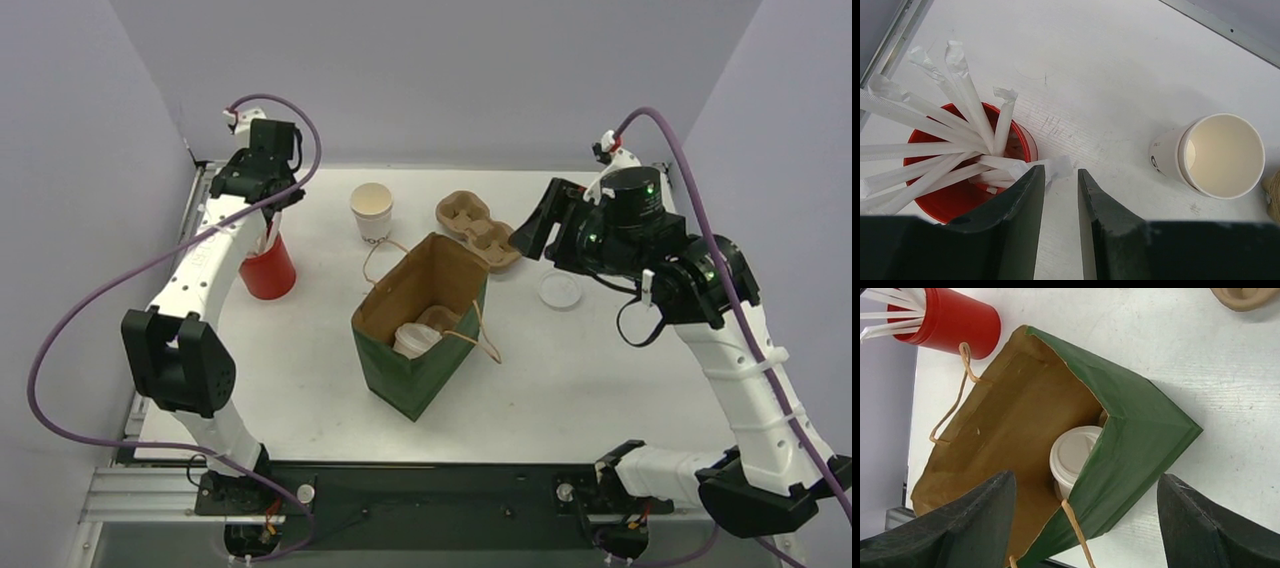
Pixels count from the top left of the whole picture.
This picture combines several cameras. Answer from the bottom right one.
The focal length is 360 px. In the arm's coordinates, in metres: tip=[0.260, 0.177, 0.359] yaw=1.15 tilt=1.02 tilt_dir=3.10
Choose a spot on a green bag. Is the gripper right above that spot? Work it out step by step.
Green bag: pixel (1139, 421)
Spot straight below the gripper: (1232, 459)
Gap right in the image ≈ -0.039 m
Gap up in the image ≈ 0.035 m
Image right, in the arm's axes = (cos(yaw), sin(yaw)) = (cos(1.15), sin(1.15)) = (0.408, 0.913)
Image up, in the arm's axes = (-sin(yaw), cos(yaw)) = (-0.913, 0.408)
Move = gap right · image right + gap up · image up = -0.039 · (0.408, 0.913) + 0.035 · (-0.913, 0.408) = (-0.048, -0.021) m
Target = tip + move = (0.260, 0.177) + (-0.048, -0.021) = (0.212, 0.156) m
Distance to move = √((-0.048)² + (-0.021)²) = 0.052 m
Lined up (within 0.02 m)? 0.052 ≥ 0.02, so no
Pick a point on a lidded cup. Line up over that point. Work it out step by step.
Lidded cup: pixel (1073, 455)
Spot straight below the gripper: (1232, 459)
Gap right in the image ≈ -0.162 m
Gap up in the image ≈ 0.005 m
Image right, in the arm's axes = (cos(yaw), sin(yaw)) = (cos(1.15), sin(1.15)) = (0.408, 0.913)
Image up, in the arm's axes = (-sin(yaw), cos(yaw)) = (-0.913, 0.408)
Move = gap right · image right + gap up · image up = -0.162 · (0.408, 0.913) + 0.005 · (-0.913, 0.408) = (-0.071, -0.146) m
Target = tip + move = (0.260, 0.177) + (-0.071, -0.146) = (0.189, 0.031) m
Distance to move = √((-0.071)² + (-0.146)²) = 0.162 m
Lined up before moving (within 0.02 m)? 0.162 ≥ 0.02, so no
